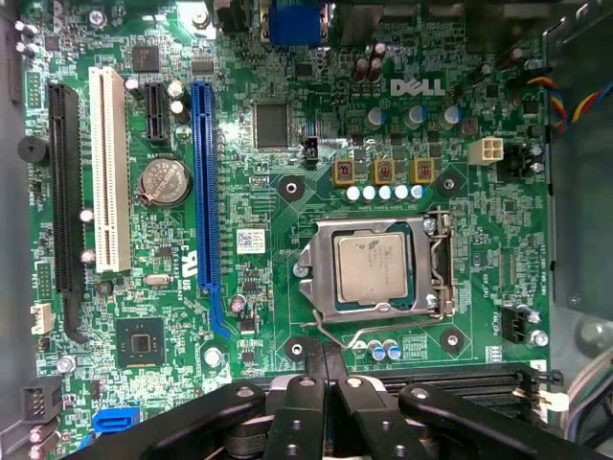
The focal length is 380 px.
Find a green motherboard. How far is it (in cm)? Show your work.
Position in the image: (318, 143)
Edge pixels: (31, 229), (546, 206)
Size in pixels = sqrt((546 - 31)**2 + (229 - 206)**2) = 516 px
True size ~ 24.6 cm
Distance = focal length * true size / size in pixels = 380 * 24.6 / 516 = 18.1 cm
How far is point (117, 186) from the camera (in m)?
0.16
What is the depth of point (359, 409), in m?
0.10
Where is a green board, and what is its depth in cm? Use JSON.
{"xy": [499, 216], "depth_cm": 18.5}
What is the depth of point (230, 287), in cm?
17.8
